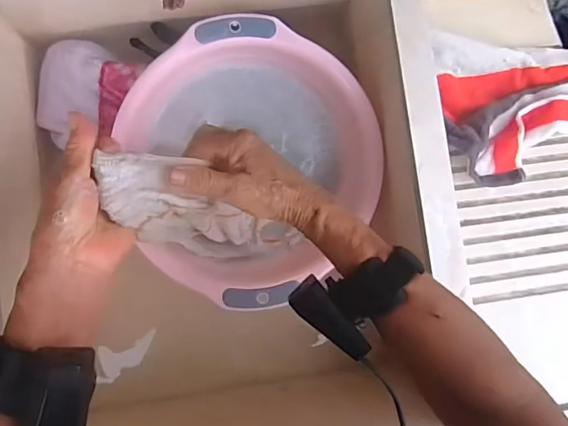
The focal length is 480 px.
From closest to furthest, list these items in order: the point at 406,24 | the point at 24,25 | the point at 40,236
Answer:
the point at 40,236
the point at 406,24
the point at 24,25

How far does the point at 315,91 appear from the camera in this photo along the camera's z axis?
53.0cm

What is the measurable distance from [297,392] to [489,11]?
525 mm

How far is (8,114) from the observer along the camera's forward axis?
46.1 centimetres

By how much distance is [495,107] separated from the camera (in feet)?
1.783

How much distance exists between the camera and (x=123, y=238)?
0.338 m

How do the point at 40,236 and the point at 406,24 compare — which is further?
the point at 406,24

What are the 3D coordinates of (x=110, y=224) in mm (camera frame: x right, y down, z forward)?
(-124, 7, 338)

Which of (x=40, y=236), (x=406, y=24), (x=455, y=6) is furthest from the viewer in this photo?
(x=455, y=6)

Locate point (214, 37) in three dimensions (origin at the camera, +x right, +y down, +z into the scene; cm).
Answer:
(-7.6, -18.9, 49.3)

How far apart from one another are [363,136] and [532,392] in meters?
0.290

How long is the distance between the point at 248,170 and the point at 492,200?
0.313 meters

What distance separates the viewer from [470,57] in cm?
56.3

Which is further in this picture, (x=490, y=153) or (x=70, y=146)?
(x=490, y=153)

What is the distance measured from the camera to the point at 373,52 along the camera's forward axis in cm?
52.3

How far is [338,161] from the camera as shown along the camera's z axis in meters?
0.553

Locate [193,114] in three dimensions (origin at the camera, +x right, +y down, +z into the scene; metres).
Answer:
(-0.106, -0.117, 0.546)

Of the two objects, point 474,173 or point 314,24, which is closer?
point 474,173

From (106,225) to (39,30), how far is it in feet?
1.080

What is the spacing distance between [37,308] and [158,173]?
0.119 metres

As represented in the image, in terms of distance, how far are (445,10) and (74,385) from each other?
573mm

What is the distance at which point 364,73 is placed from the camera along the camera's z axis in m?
0.556

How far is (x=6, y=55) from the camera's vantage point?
467 mm
